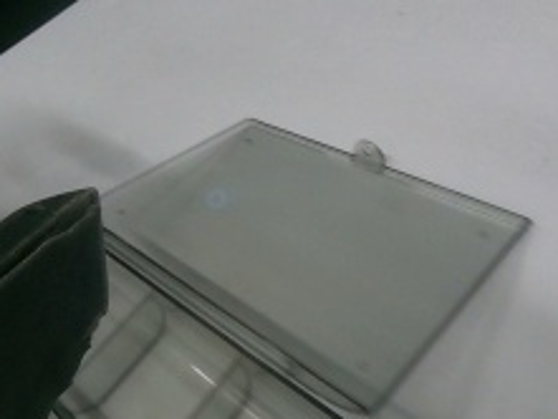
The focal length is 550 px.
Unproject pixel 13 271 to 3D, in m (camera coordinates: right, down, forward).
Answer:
(-0.031, 0.007, 0.066)

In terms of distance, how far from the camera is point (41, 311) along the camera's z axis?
7.1 centimetres

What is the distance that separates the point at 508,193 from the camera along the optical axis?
25.7 cm

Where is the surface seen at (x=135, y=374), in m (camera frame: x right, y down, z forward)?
(-0.065, 0.075, 0.259)

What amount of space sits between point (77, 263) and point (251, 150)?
0.856 feet

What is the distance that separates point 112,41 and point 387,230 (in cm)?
33.3

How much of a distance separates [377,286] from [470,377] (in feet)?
0.185

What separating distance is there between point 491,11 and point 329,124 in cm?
13.7

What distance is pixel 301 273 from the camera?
26.6 centimetres

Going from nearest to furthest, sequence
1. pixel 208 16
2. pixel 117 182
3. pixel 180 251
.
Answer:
pixel 180 251
pixel 117 182
pixel 208 16

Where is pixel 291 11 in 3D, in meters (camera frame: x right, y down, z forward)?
(0.010, -0.156, 0.425)

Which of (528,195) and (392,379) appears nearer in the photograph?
(392,379)

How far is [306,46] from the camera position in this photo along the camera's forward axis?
38.7 centimetres

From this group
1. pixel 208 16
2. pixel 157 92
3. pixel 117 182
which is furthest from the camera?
pixel 208 16

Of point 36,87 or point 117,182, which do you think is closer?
point 117,182

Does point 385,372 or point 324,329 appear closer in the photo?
point 385,372

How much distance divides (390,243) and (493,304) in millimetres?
55

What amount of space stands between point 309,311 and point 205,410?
0.060 metres

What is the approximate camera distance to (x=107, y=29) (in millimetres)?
502

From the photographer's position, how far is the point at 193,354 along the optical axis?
25.6 centimetres

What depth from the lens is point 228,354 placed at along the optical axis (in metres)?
0.250

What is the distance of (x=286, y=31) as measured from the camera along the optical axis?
0.407 m

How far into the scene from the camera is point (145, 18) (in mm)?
492
